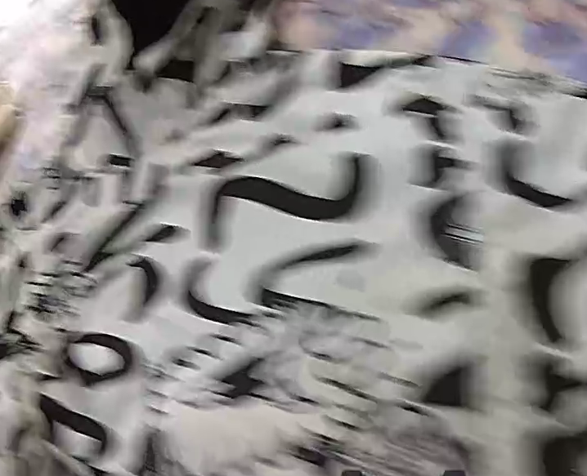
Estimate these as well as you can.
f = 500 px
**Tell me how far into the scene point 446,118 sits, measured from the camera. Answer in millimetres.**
About 272 millimetres

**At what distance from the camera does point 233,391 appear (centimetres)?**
About 23.2 centimetres

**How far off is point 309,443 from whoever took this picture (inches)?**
About 7.7 inches

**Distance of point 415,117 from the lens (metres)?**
About 0.283 metres

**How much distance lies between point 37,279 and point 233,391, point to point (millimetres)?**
About 245 millimetres

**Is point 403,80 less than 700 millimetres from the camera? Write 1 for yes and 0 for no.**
1

